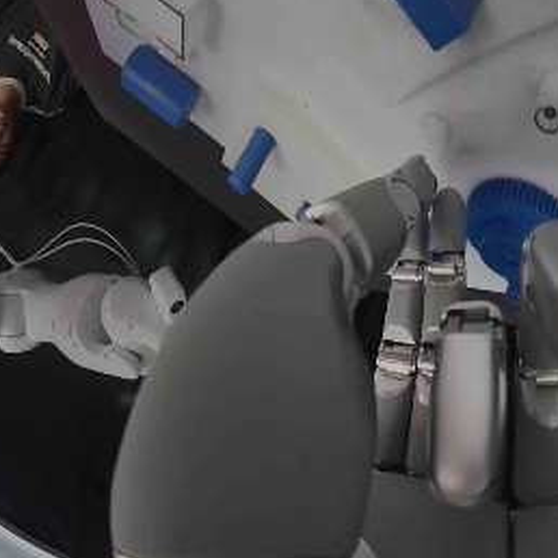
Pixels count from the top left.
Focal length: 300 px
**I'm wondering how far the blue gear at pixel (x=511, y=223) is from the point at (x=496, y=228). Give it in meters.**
0.008 meters

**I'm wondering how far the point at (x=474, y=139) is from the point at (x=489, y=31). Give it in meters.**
0.050 meters

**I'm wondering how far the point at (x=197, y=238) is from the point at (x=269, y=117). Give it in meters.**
0.703 meters

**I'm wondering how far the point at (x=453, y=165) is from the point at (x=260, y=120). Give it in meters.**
0.122 meters

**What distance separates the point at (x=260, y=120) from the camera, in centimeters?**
18.7 centimeters

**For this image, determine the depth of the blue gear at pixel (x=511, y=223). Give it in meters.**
0.104 meters

